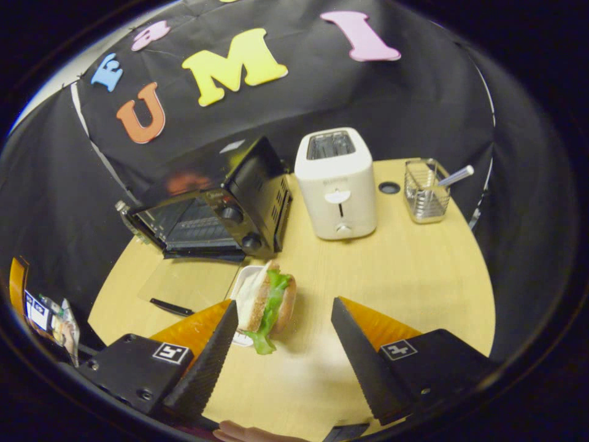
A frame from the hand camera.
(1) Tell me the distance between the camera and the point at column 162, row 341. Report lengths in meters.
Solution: 0.066m.
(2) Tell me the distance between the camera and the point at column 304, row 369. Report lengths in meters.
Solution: 0.200m.
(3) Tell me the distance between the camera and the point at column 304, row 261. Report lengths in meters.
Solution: 0.367m.
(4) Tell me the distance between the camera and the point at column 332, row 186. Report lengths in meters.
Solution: 0.290m.
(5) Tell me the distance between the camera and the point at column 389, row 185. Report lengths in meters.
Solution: 0.474m.
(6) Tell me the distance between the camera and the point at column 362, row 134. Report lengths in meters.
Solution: 0.554m.
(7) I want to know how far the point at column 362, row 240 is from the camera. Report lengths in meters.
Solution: 0.367m.
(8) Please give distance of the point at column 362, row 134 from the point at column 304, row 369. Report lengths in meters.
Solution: 0.683m.
